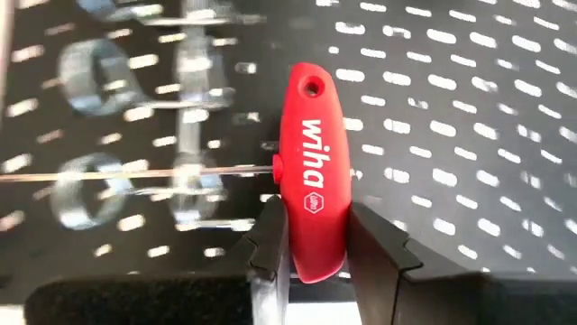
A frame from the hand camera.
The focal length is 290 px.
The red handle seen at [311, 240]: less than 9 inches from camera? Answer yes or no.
Yes.
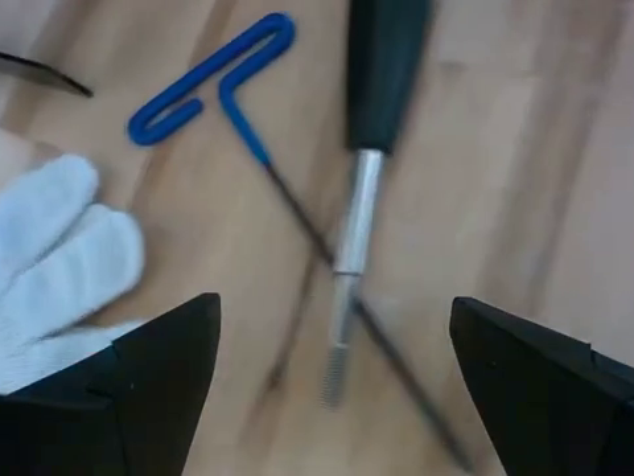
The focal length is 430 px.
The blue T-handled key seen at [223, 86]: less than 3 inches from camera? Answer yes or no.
No.
